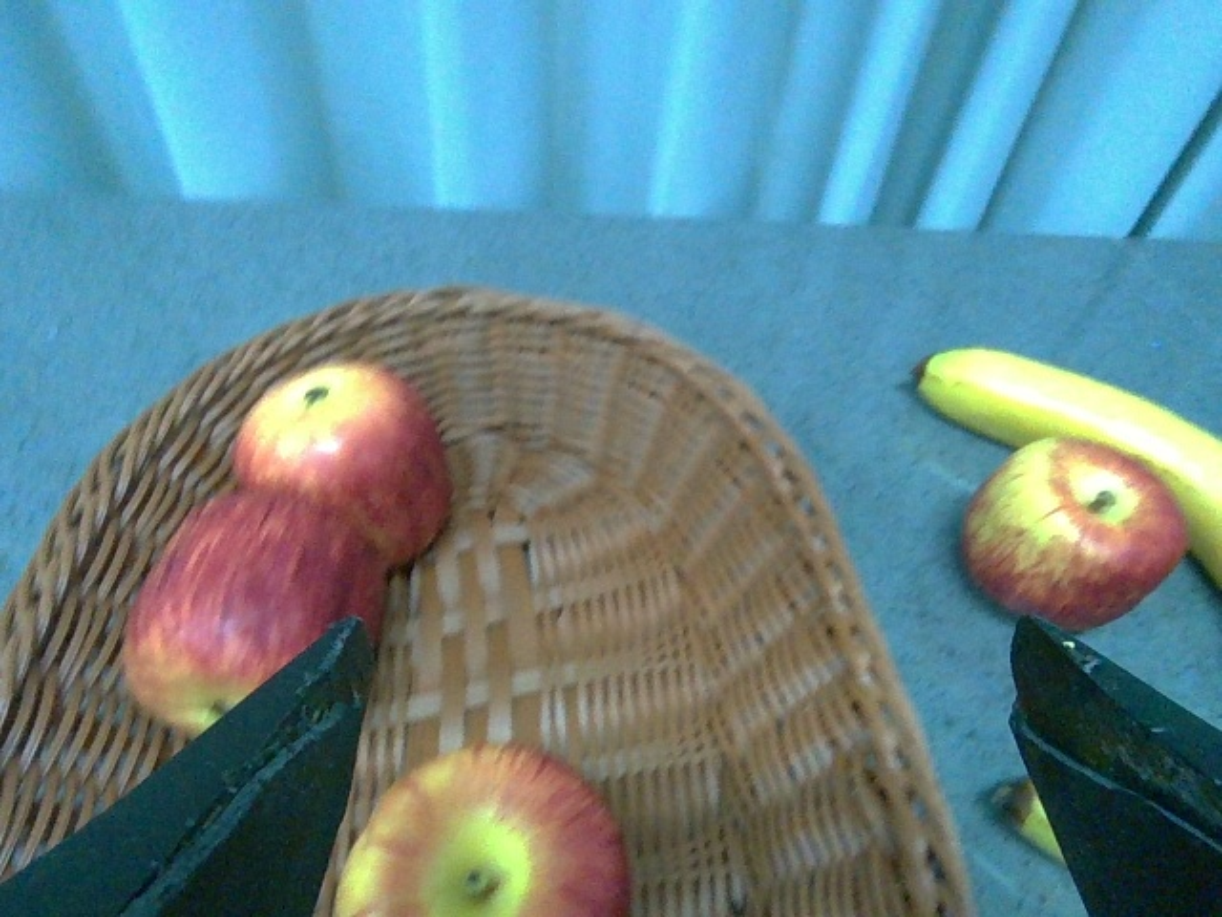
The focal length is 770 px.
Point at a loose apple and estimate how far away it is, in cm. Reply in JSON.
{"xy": [1070, 533], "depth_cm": 26.1}
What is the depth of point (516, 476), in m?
0.32
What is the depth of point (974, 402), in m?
0.36
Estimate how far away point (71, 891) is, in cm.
5.9
